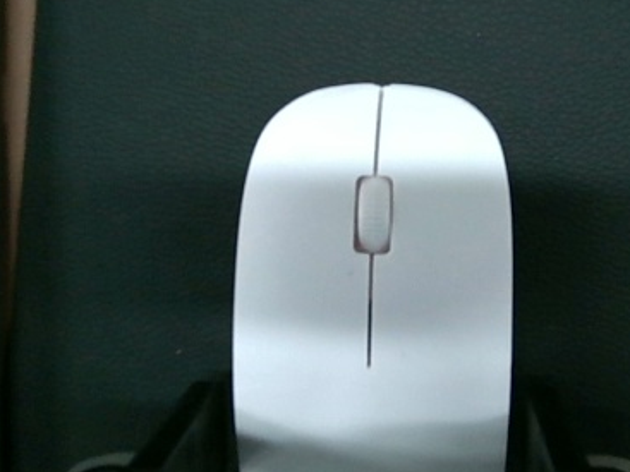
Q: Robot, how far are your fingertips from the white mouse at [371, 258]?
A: ~5.2 cm
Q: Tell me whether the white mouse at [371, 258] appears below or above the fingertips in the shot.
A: above
